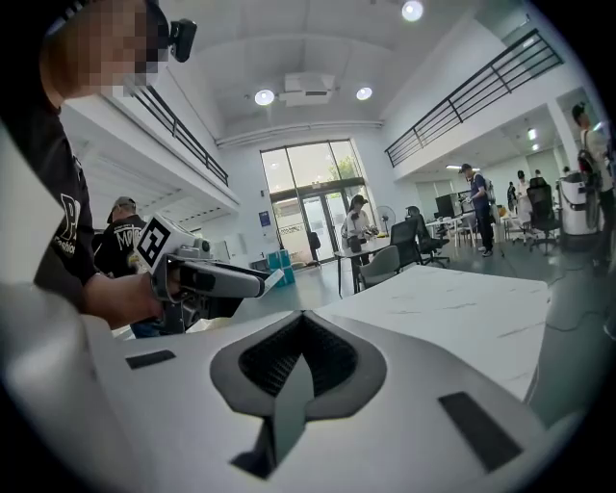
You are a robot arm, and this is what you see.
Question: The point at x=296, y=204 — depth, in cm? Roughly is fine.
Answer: 482

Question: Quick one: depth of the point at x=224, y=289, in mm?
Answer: 145

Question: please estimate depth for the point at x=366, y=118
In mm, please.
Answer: 4494

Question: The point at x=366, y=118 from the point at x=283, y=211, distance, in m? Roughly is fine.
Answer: 4.98

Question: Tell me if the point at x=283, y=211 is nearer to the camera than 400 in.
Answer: yes

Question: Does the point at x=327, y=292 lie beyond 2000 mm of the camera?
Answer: yes

